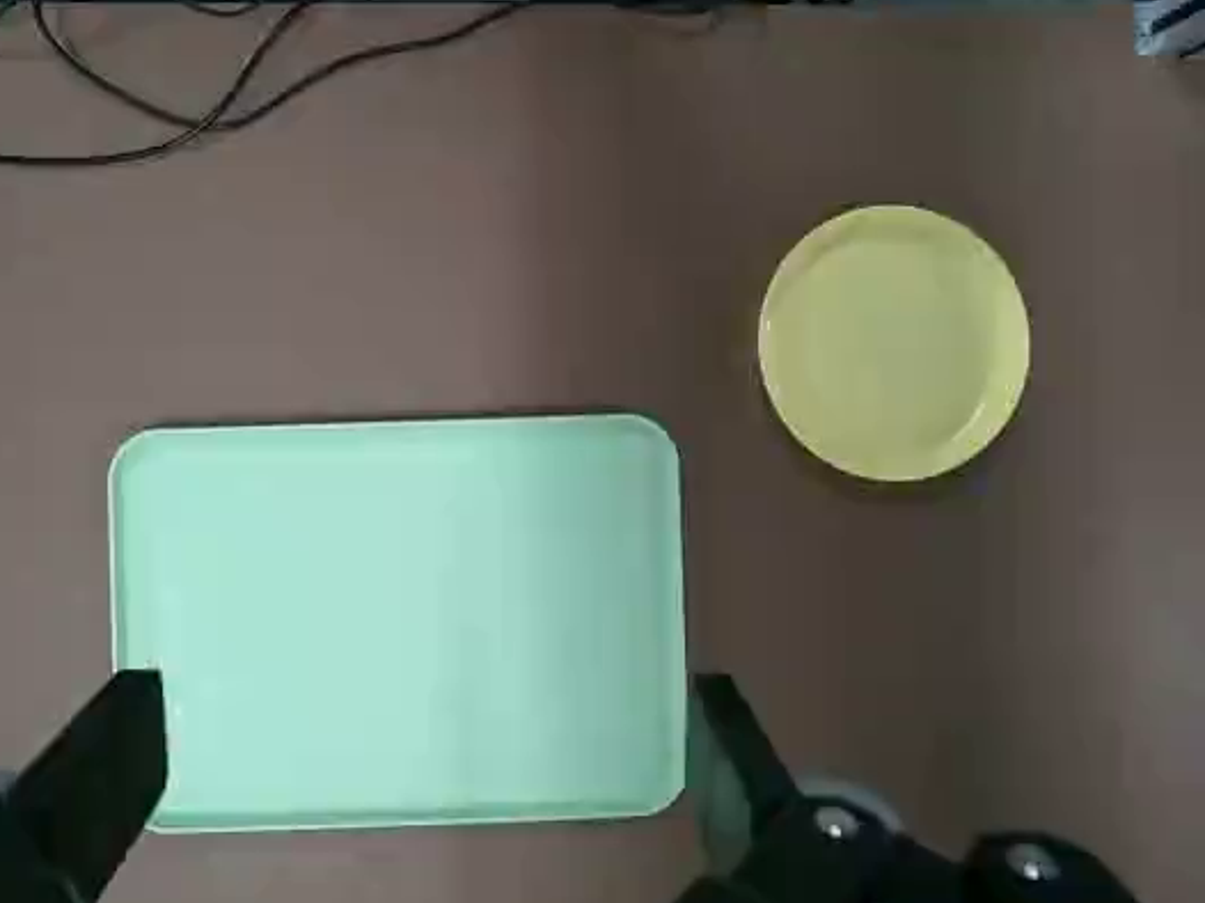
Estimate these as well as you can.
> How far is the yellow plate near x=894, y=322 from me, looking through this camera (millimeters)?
610mm from the camera.
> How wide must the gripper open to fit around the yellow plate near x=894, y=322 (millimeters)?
Roughly 186mm.
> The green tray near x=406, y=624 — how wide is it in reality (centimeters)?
26.9cm
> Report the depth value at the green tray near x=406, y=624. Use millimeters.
599mm.
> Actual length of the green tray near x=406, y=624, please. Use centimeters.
Roughly 38.3cm at its longest.
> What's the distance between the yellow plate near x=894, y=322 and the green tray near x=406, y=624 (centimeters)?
Straight line: 39.3cm.
